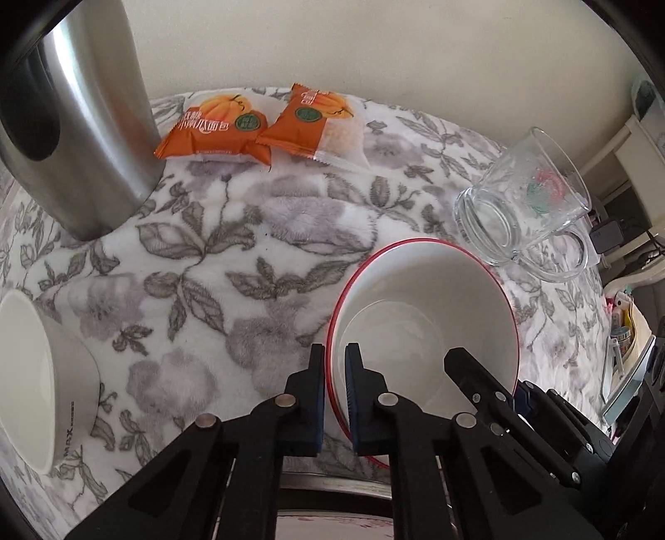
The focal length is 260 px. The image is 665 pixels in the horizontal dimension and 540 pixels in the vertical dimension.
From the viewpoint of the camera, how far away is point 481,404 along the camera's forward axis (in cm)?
10.4

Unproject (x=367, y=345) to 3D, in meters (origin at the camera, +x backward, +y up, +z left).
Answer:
(-0.159, -0.038, -0.023)

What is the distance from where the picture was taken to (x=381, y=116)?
24.3 cm

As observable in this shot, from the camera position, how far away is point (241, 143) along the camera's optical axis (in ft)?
0.535

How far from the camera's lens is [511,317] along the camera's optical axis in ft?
0.393

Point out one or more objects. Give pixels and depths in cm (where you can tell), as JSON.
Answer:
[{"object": "red-rimmed bowl", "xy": [424, 316], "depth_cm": 16.6}, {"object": "counter", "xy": [233, 258], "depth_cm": 15.7}, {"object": "brushed-steel thermos jug", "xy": [79, 116]}, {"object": "pink-flowered plate", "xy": [333, 528]}, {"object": "plain white bowl", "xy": [38, 382]}]

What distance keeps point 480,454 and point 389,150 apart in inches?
9.80

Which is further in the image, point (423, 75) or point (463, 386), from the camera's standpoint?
point (423, 75)

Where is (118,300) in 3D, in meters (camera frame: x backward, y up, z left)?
(-0.131, -0.010, 0.147)

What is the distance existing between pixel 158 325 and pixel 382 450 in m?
0.147

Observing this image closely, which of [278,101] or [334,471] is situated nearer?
[334,471]

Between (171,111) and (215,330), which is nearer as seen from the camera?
(215,330)

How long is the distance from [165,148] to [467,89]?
39.0 centimetres

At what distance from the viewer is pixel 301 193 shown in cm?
18.0

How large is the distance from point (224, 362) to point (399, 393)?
0.113m

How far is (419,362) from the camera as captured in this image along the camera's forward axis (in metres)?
0.160

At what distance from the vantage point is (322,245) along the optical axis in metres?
0.172

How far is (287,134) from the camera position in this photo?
166 millimetres
